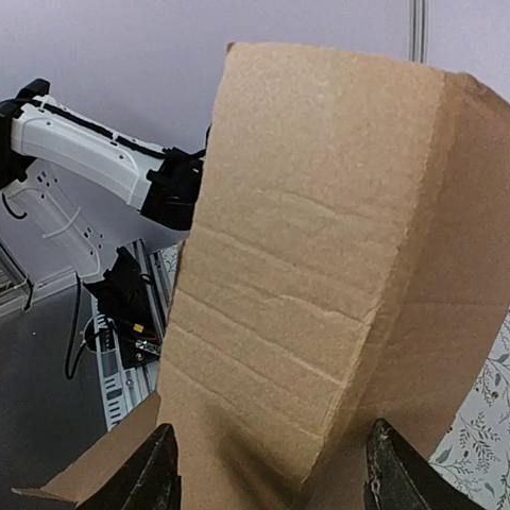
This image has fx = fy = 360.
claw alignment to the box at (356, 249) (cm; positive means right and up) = [1.7, 5.8]
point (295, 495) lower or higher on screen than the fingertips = lower
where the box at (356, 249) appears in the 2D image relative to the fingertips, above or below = above
